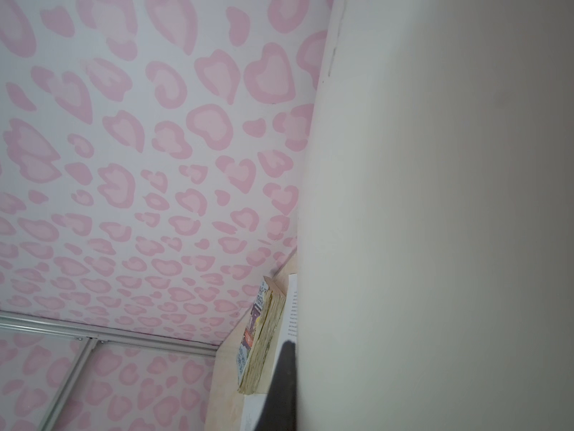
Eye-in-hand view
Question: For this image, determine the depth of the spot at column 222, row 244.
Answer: 0.570 m

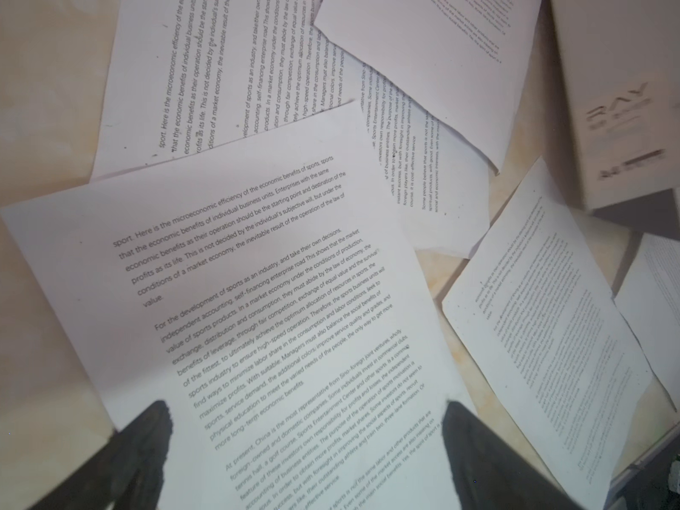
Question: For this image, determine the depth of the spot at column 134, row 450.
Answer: 0.068 m

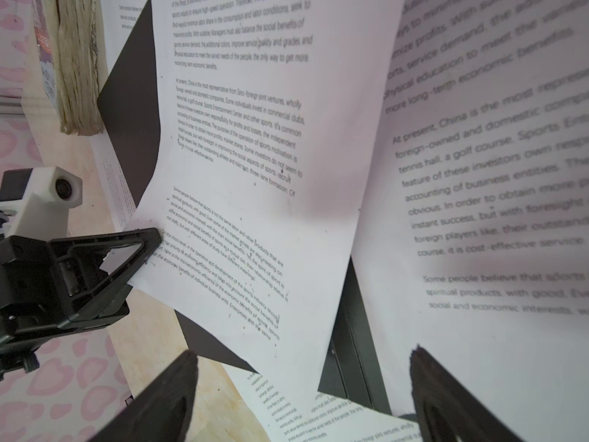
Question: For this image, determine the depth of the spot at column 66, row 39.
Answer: 0.253 m

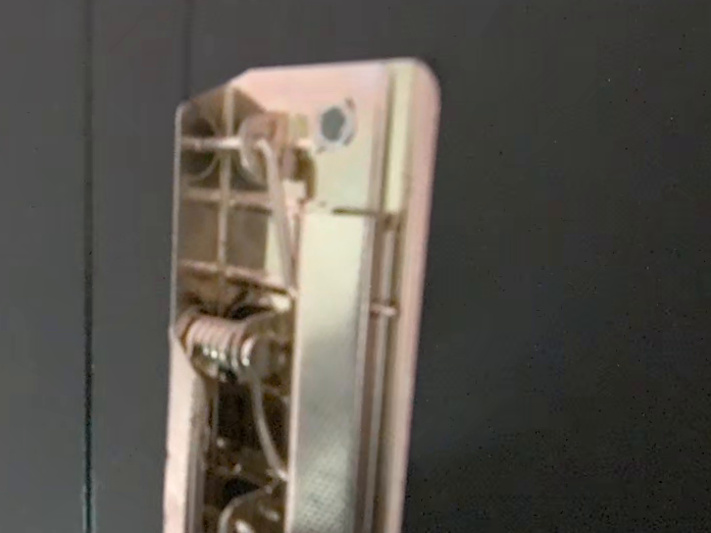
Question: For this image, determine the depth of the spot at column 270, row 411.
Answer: 0.095 m

